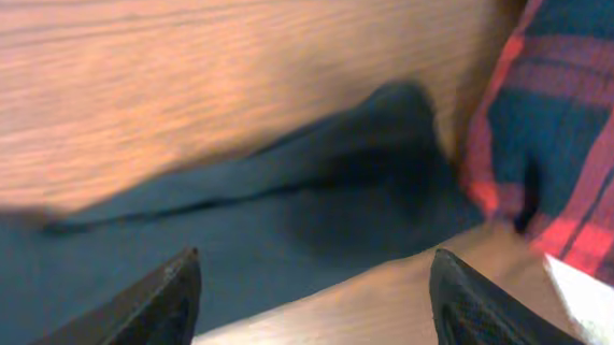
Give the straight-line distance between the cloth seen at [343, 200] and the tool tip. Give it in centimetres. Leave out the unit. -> 10.8
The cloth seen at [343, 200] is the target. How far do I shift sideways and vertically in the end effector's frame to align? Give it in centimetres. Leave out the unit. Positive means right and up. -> (1.6, -3.9)
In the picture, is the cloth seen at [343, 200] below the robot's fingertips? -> no
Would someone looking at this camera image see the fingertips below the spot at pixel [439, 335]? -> no
